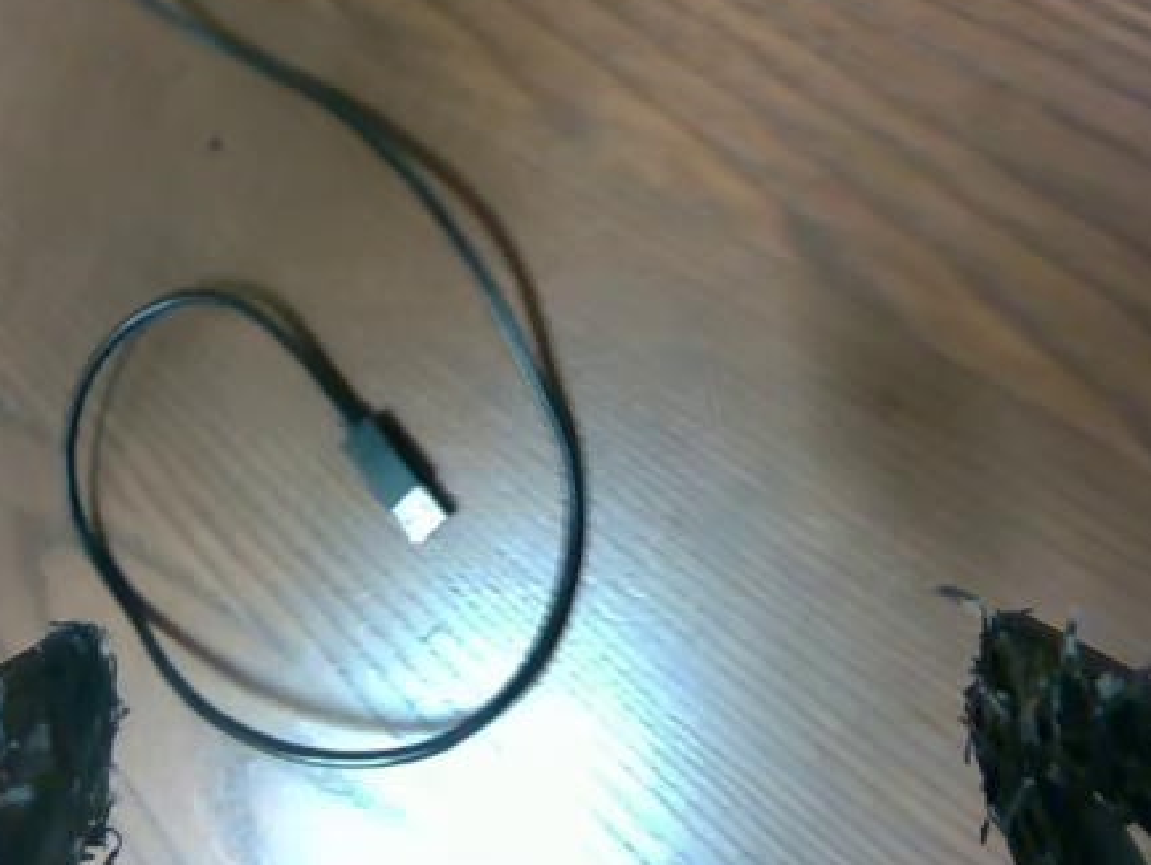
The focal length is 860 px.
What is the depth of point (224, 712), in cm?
27.5
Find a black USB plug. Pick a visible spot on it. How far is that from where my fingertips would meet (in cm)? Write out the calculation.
Where the fingertips would meet: at (523, 707), depth ≈ 9.5 cm
Black USB plug: at (388, 457), depth ≈ 25.6 cm
Ahead = object depth - fingertip depth = 25.6 - 9.5 = 16.1 cm
Right of the fingertips ≈ -4.0 cm
Down from the fingertips ≈ -1.5 cm
Total distance = sqrt(ahead^2 + right^2 + down^2) = sqrt(16.1^2 + (-4.0)^2 + (-1.5)^2) = 16.7 cm
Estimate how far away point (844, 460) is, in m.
0.22
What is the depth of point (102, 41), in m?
0.32
